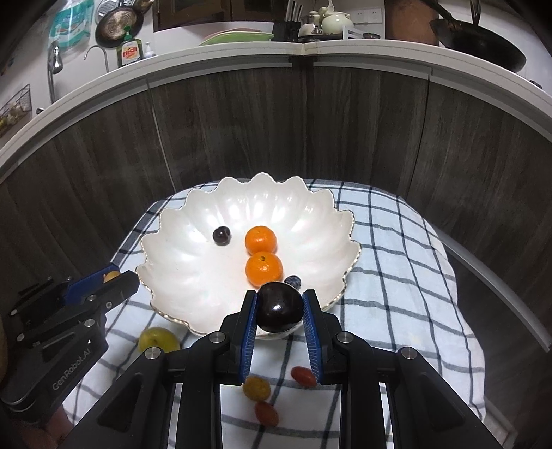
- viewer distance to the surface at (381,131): 437 mm.
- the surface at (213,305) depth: 248 mm.
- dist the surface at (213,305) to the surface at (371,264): 222 mm.
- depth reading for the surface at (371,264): 286 mm.
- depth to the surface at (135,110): 370 mm.
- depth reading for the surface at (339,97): 492 mm.
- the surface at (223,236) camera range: 322 mm.
